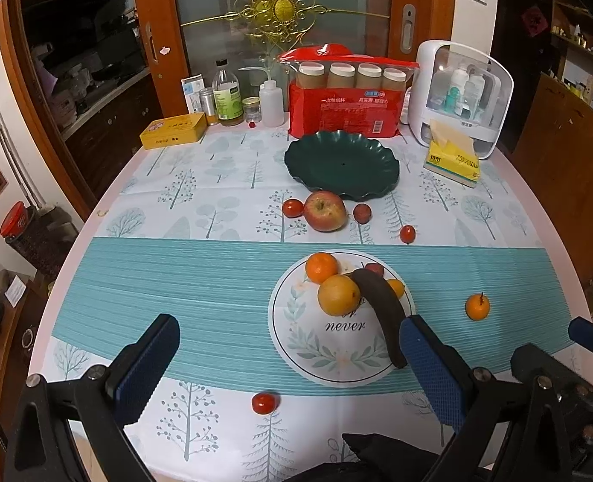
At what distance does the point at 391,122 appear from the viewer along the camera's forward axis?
59.6 centimetres

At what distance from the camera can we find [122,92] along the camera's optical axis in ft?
4.225

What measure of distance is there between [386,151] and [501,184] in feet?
1.145

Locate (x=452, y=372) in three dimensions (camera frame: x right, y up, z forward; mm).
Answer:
(52, -43, 68)

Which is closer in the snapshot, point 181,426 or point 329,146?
point 181,426

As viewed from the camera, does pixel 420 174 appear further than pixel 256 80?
No

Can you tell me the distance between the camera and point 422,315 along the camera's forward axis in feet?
1.103

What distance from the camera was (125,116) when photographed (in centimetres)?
136.9

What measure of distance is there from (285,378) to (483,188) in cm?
60.7

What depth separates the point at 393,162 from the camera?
53.0 centimetres

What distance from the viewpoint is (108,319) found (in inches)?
12.94

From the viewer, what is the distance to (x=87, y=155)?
1067mm

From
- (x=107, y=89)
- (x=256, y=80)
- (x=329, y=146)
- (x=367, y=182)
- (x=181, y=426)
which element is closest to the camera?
(x=181, y=426)

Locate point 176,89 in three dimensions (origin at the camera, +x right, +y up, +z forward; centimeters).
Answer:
(-38.1, 49.1, 67.8)

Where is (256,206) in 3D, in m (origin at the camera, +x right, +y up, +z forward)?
(-0.073, 0.064, 0.477)

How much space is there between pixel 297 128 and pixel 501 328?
607 millimetres

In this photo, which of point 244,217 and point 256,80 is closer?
point 244,217

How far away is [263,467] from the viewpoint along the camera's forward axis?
21.7 cm

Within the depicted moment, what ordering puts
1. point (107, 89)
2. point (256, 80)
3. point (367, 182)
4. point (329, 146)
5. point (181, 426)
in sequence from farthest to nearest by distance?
1. point (107, 89)
2. point (256, 80)
3. point (329, 146)
4. point (367, 182)
5. point (181, 426)

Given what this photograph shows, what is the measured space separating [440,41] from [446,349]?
0.705m

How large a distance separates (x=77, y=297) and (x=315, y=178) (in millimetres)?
523

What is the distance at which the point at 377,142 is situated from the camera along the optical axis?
0.574 m

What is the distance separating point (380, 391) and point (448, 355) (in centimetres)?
25.0
